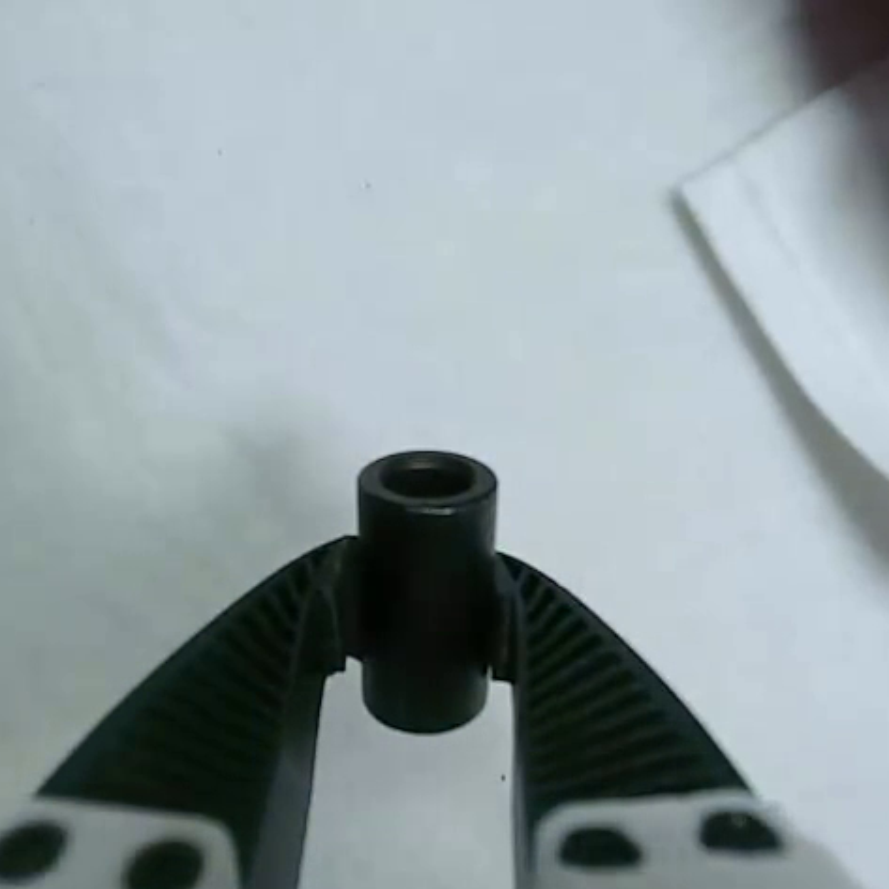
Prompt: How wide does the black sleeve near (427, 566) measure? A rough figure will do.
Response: about 2 centimeters

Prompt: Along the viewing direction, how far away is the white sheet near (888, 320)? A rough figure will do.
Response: about 16 centimeters

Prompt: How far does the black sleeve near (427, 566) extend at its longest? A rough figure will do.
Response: about 4 centimeters

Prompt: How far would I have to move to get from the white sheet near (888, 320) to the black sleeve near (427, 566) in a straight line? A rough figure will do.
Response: about 10 centimeters

